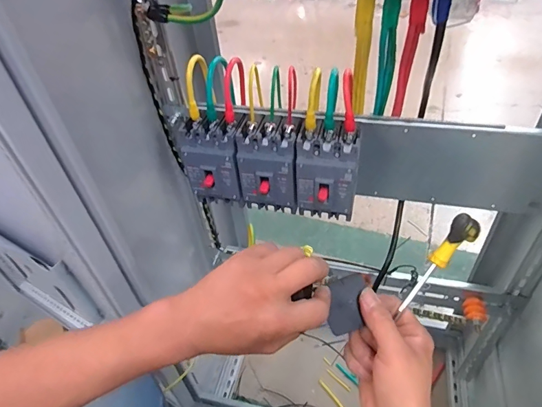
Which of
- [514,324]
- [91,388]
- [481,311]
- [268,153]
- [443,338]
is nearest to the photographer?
[91,388]

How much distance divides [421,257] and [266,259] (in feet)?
3.484

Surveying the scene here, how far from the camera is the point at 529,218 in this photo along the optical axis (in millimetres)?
705

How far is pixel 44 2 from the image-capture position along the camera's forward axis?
44.2 cm

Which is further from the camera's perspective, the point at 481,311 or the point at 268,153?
the point at 481,311

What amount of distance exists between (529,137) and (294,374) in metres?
0.803

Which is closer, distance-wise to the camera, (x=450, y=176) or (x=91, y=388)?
(x=91, y=388)

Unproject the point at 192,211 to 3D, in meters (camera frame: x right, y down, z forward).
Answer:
(-0.142, 0.014, 0.717)

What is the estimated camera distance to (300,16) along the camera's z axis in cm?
269.3

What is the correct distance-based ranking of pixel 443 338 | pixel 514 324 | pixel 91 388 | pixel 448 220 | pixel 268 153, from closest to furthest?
pixel 91 388
pixel 268 153
pixel 514 324
pixel 443 338
pixel 448 220

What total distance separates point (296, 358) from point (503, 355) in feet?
1.639

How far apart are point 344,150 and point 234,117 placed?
151 mm

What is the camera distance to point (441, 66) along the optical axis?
6.814 ft

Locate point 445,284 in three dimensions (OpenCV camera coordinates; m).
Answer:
(0.310, 0.144, 0.703)

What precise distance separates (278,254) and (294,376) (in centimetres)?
77.7

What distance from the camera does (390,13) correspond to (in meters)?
0.389

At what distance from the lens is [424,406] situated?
1.163 ft

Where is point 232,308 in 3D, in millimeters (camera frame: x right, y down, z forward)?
(-34, 91, 342)

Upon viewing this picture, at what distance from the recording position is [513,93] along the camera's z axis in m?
1.879

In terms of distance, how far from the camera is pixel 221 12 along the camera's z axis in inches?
100.68

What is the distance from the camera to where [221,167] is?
20.74 inches

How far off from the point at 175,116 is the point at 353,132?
25.6 cm
